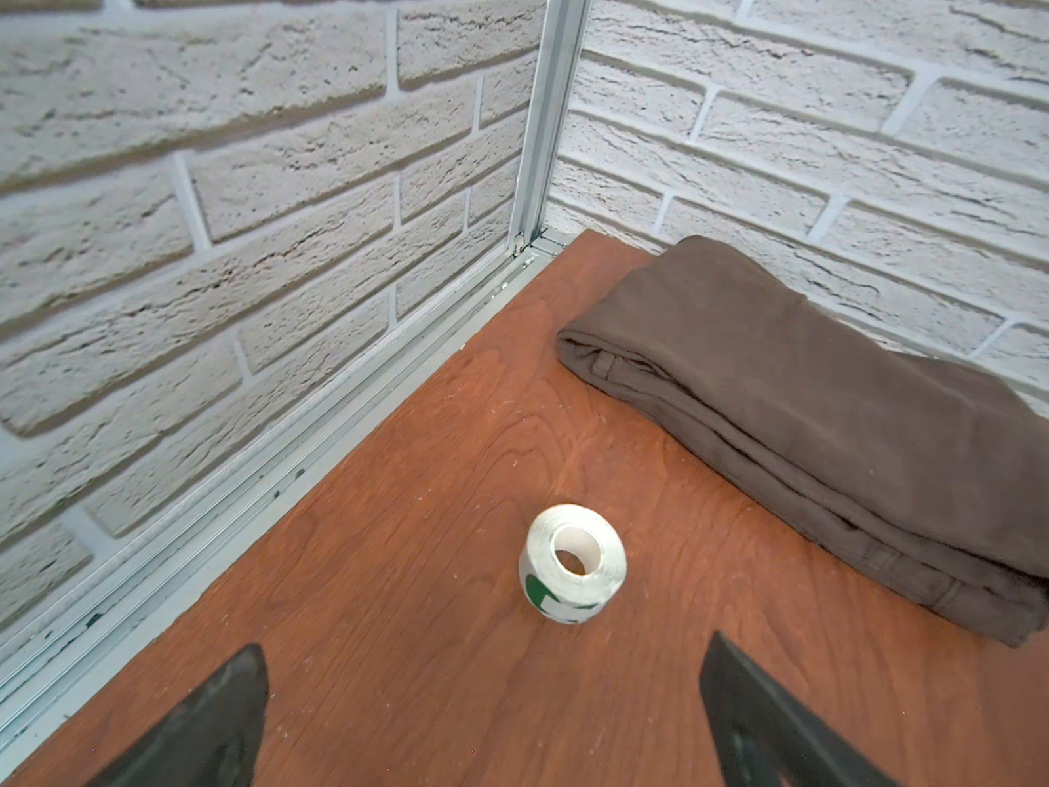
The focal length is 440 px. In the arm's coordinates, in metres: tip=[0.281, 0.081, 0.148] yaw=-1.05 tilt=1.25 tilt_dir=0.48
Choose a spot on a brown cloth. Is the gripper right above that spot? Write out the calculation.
Brown cloth: at (893, 452)
Spot straight below the gripper: (441, 772)
Offset right in the image: about 0.307 m
Offset up in the image: about 0.167 m
Image right, in the arm's axes = (cos(yaw), sin(yaw)) = (cos(-1.05), sin(-1.05)) = (0.498, -0.867)
Image up, in the arm's axes = (-sin(yaw), cos(yaw)) = (0.867, 0.498)
Move = offset right * image right + offset up * image up = 0.307 * (0.498, -0.867) + 0.167 * (0.867, 0.498) = (0.298, -0.183) m
Target = tip + move = (0.281, 0.081) + (0.298, -0.183) = (0.579, -0.102) m
Distance to move = sqrt(0.298^2 + (-0.183)^2) = 0.350 m
Lined up (within 0.02 m)? 0.350 >= 0.02, so no
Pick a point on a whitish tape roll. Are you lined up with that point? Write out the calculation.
Whitish tape roll: at (570, 597)
Spot straight below the gripper: (441, 772)
Offset right in the image: about 0.059 m
Offset up in the image: about 0.064 m
Image right, in the arm's axes = (cos(yaw), sin(yaw)) = (cos(-1.05), sin(-1.05)) = (0.498, -0.867)
Image up, in the arm's axes = (-sin(yaw), cos(yaw)) = (0.867, 0.498)
Move = offset right * image right + offset up * image up = 0.059 * (0.498, -0.867) + 0.064 * (0.867, 0.498) = (0.085, -0.019) m
Target = tip + move = (0.281, 0.081) + (0.085, -0.019) = (0.366, 0.062) m
Distance to move = sqrt(0.085^2 + (-0.019)^2) = 0.087 m
Lined up (within 0.02 m)? 0.087 >= 0.02, so no
